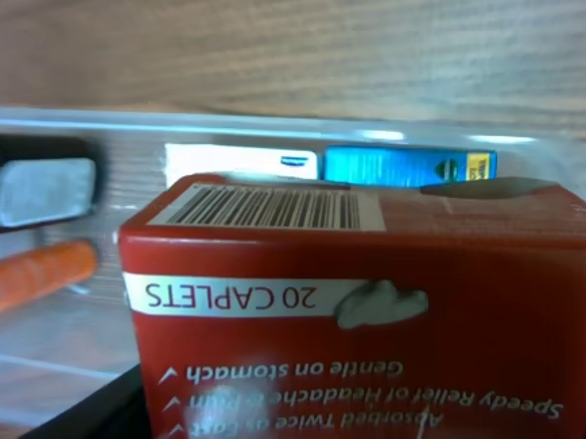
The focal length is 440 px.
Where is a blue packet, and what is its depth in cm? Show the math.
Location: (359, 164)
Edges: (324, 164), (495, 170)
Span in pixels = sqrt((495 - 324)**2 + (170 - 164)**2) = 171 px
Physical span ~ 8.0 cm
Depth = focal length * physical span / span in pixels = 440 * 8.0 / 171 = 20.6 cm
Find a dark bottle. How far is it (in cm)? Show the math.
Location: (15, 182)
Edges: (16, 135), (16, 229)
Span in pixels = 229 - 135 = 94 px
Physical span ~ 4.9 cm
Depth = focal length * physical span / span in pixels = 440 * 4.9 / 94 = 22.9 cm
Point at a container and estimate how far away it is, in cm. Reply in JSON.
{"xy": [20, 365], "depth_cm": 30.8}
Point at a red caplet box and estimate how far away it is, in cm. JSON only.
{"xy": [356, 313], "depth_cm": 5.5}
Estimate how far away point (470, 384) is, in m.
0.059
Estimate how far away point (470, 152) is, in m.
0.203
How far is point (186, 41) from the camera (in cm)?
25.7
